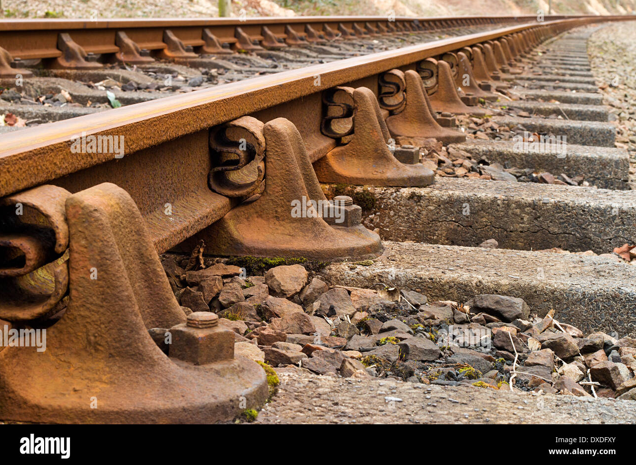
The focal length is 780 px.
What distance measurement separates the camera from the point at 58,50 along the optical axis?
7.14m

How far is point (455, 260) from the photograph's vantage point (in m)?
3.07

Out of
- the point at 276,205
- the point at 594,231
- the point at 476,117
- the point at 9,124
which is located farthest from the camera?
the point at 476,117

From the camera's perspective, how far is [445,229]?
3789 mm

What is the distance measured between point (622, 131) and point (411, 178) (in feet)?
16.8

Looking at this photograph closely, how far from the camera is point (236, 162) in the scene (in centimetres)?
295

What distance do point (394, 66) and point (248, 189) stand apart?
2.86 meters

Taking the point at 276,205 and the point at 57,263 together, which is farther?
the point at 276,205

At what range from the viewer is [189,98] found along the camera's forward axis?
9.25ft

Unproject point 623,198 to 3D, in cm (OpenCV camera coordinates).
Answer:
(148, -16, 378)

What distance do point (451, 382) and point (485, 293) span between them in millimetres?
763

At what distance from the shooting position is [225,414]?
164 cm

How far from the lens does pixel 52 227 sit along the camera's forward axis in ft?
5.24

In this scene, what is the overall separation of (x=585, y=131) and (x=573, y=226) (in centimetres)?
304

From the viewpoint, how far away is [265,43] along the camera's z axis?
11672 mm

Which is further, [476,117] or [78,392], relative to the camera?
[476,117]

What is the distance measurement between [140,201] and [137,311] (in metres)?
0.76

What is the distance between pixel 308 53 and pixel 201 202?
8.40 m

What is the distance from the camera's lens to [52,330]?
1694mm

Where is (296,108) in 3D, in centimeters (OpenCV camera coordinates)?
(-10, -60, 377)

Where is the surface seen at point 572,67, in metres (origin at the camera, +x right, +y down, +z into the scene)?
(4.67, -3.04, 14.36)
